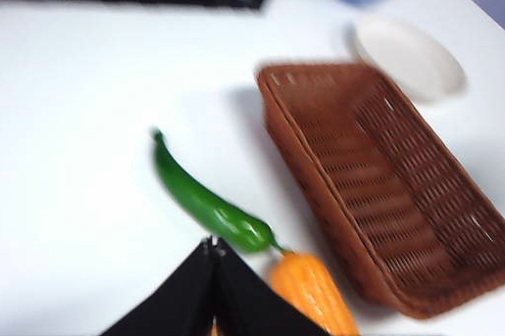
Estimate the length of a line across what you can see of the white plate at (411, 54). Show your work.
True size ≈ 18.7 cm
Edges: (357, 19), (455, 93)
Apparent size = √((455 − 357)² + (93 − 19)²) = 123 px
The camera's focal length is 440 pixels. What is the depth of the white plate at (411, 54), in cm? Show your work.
Depth = focal length × true size / apparent size = 440 × 18.7 / 123 = 66.9 cm
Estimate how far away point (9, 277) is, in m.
0.32
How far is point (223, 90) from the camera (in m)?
0.53
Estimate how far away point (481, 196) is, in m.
0.43
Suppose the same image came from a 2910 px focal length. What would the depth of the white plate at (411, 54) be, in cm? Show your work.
Depth = focal length × true size / apparent size = 2910 × 18.7 / 123 = 442.4 cm
